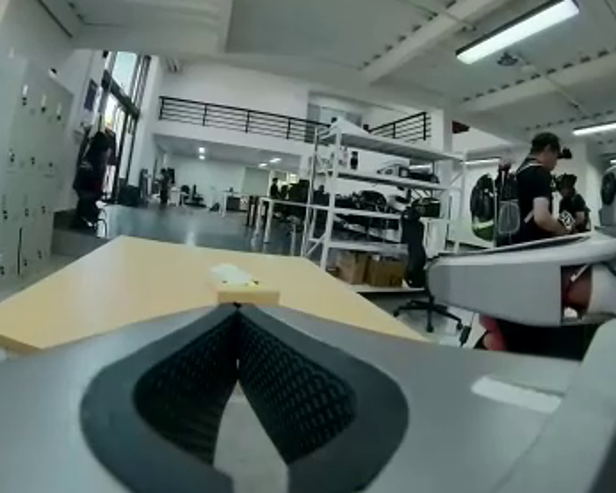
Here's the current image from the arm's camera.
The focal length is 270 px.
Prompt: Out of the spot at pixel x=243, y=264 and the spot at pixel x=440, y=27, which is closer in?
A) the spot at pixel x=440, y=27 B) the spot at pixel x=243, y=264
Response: B

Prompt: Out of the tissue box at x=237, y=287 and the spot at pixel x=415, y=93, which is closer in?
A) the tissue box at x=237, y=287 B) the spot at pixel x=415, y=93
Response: A

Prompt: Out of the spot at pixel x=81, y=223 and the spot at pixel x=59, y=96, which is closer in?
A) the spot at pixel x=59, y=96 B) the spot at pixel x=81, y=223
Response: A

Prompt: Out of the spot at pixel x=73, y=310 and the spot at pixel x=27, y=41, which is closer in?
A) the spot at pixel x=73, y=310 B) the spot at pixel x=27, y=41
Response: A

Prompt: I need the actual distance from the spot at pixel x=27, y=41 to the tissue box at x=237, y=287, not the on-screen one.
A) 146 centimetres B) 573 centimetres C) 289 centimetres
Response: C

